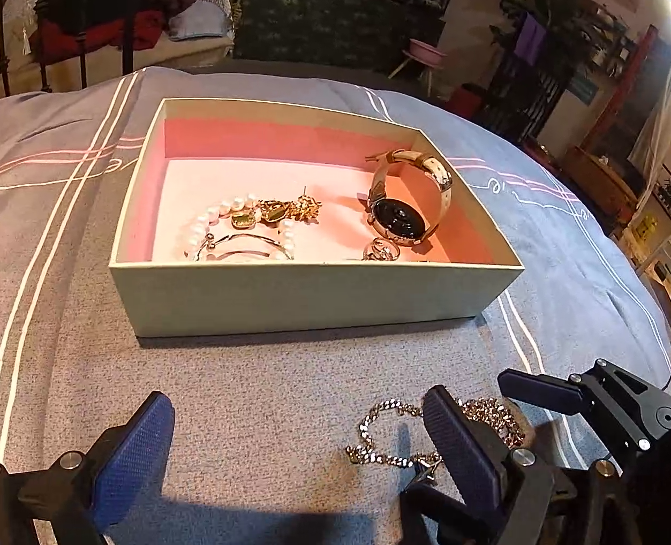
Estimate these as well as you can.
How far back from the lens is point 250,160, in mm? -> ~231 millimeters
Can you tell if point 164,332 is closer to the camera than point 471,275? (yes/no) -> yes
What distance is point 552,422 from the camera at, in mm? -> ~159 millimeters
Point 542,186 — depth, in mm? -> ~416 millimeters
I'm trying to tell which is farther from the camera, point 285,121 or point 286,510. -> point 285,121
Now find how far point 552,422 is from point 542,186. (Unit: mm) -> ~384 millimeters
